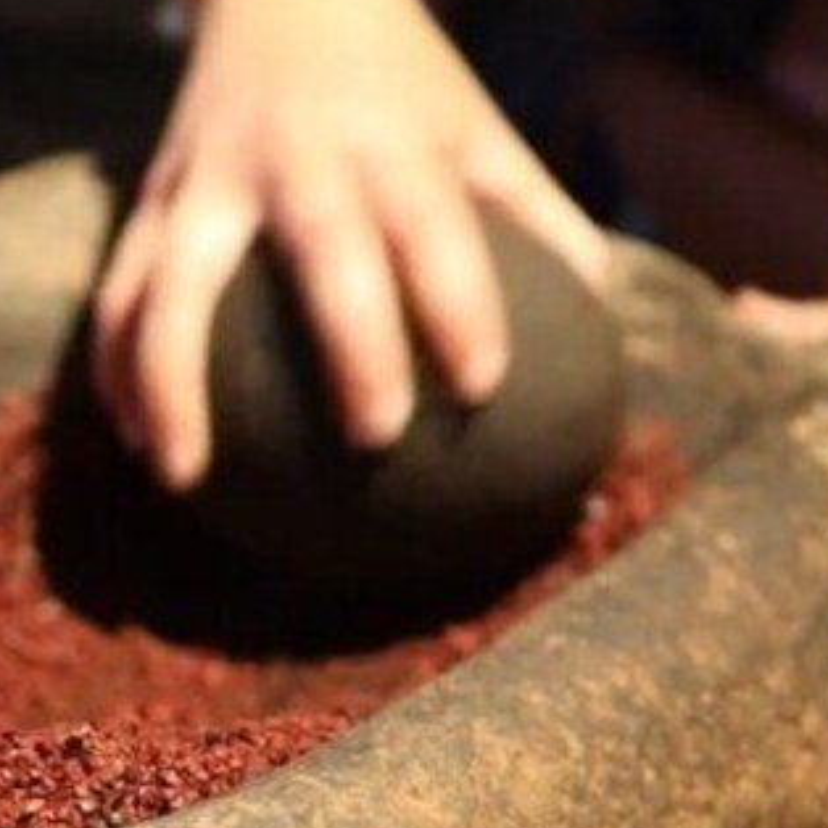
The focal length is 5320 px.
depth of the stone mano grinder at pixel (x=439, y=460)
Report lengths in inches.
56.8in
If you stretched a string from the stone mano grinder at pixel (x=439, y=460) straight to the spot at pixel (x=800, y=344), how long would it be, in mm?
135mm
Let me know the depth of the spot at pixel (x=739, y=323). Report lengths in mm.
1538mm
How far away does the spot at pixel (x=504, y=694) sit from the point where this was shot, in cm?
133.7cm
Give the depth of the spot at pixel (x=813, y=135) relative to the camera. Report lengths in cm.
163.3cm
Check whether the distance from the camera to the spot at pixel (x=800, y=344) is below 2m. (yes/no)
yes
